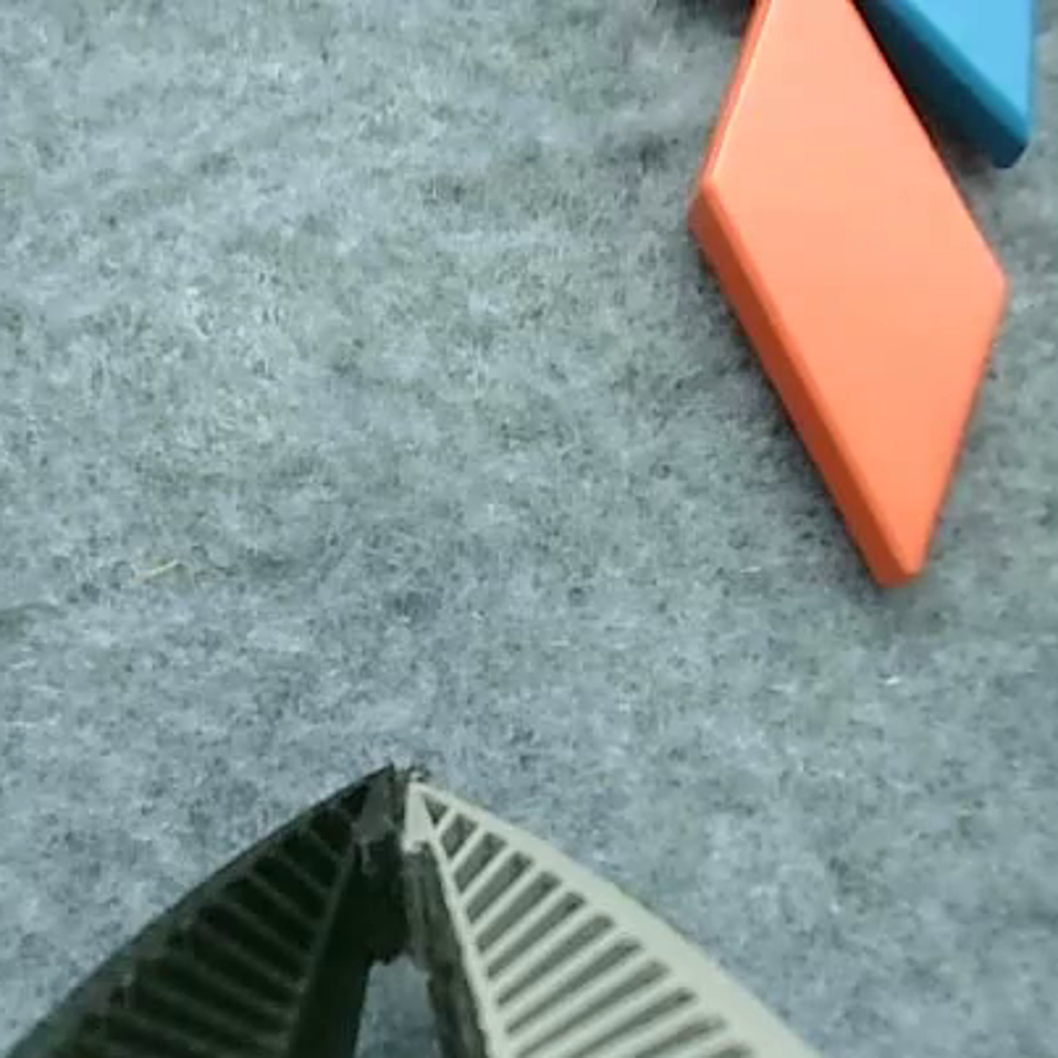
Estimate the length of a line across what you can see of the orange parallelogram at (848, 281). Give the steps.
Real span ~ 2.7 cm
Opposite edges: (747, 335), (973, 216)
Apparent span = sqrt((973 - 747)**2 + (335 - 216)**2) = 255 px
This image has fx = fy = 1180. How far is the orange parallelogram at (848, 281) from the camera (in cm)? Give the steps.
Distance from the camera = focal length * real span / apparent span = 1180 * 2.7 / 255 = 12.5 cm
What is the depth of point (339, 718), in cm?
13.4
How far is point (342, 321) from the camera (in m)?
0.139
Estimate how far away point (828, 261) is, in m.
0.127
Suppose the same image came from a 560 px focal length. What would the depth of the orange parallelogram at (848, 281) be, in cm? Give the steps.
Distance from the camera = focal length * real span / apparent span = 560 * 2.7 / 255 = 5.9 cm
